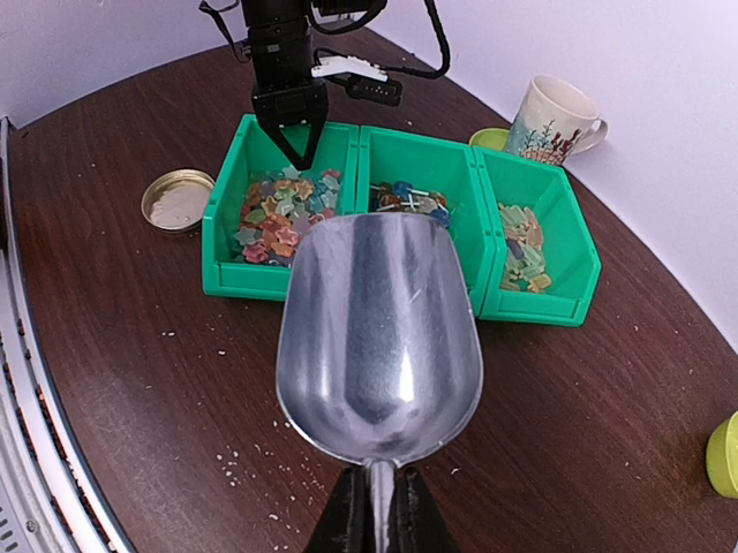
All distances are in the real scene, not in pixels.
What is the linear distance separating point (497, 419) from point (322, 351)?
0.26m

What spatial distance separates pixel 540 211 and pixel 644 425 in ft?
0.91

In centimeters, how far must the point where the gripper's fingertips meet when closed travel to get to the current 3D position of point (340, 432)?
1.9

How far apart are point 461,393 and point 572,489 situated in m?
0.30

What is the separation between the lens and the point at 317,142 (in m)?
0.37

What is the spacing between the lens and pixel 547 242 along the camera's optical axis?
417mm

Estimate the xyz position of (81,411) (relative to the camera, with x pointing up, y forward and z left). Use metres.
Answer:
(-0.117, 0.253, 0.250)

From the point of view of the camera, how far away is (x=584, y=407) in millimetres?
341

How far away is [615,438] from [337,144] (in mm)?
422

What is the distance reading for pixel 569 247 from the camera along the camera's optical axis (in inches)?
14.88

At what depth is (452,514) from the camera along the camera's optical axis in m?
0.27

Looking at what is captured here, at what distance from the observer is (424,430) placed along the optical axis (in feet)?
0.34

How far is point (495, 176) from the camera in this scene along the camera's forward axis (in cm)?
41.7

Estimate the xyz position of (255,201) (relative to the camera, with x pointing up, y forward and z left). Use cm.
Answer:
(7.4, 38.2, 12.2)

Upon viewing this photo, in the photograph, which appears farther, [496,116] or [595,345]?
[496,116]

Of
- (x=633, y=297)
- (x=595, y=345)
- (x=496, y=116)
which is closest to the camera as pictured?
(x=595, y=345)

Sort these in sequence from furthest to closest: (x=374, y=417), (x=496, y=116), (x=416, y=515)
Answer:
(x=496, y=116) > (x=374, y=417) > (x=416, y=515)

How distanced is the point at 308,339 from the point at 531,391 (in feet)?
0.97

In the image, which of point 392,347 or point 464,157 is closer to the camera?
point 392,347

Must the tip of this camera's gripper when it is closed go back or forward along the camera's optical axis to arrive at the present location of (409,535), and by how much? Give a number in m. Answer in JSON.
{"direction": "back", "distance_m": 0.028}

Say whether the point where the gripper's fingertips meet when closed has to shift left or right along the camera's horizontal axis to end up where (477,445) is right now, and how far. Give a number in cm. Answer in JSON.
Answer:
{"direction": "right", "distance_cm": 8.7}

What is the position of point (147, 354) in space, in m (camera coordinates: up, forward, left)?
(-0.069, 0.295, 0.197)

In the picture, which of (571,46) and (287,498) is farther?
(571,46)

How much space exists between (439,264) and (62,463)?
0.34 metres

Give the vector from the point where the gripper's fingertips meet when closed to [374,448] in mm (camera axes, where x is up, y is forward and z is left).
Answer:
(7, 7, 2)

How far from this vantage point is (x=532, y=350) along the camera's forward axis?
366 millimetres

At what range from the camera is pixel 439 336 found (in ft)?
0.40
